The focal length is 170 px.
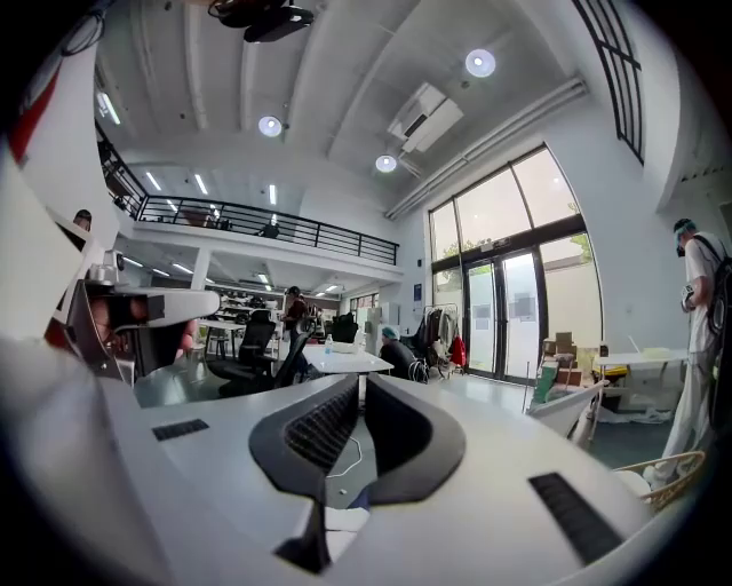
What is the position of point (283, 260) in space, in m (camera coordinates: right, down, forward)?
(-2.074, -0.745, 4.107)

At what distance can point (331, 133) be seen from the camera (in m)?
4.02

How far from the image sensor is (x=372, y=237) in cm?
534.3

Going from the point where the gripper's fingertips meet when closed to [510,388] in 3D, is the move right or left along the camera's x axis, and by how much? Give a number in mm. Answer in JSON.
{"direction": "right", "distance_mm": 2530}

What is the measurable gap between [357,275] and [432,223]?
2782mm

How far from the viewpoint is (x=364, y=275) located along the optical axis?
5072mm

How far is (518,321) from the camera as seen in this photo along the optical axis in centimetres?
256.6

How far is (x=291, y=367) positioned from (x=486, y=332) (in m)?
3.69

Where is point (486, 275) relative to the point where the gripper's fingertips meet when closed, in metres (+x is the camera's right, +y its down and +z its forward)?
(2.658, -0.364, 3.151)

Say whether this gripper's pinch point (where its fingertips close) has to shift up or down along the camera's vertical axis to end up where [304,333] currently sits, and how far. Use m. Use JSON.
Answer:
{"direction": "down", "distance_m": 0.311}

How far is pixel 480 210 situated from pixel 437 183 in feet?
4.54

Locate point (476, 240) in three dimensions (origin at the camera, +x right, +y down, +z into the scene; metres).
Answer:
(2.603, -1.132, 3.501)

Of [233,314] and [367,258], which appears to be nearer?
[233,314]

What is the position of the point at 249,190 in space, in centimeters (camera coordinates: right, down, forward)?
(-442.7, -383.3, 537.4)

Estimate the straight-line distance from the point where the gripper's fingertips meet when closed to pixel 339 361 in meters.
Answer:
1.53

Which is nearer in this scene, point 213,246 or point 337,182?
point 213,246

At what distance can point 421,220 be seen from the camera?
4.84m

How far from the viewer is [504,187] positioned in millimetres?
2831

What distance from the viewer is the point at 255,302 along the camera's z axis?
12.338ft

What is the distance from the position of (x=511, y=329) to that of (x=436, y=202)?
3820 millimetres

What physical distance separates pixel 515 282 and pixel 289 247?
513.0 cm

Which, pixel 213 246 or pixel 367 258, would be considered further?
pixel 367 258

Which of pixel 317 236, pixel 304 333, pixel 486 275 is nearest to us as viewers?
pixel 304 333

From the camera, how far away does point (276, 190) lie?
529.9 centimetres

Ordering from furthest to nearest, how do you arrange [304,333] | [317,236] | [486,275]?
[317,236]
[486,275]
[304,333]

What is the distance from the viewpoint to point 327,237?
15.910 ft

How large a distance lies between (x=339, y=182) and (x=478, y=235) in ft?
14.99
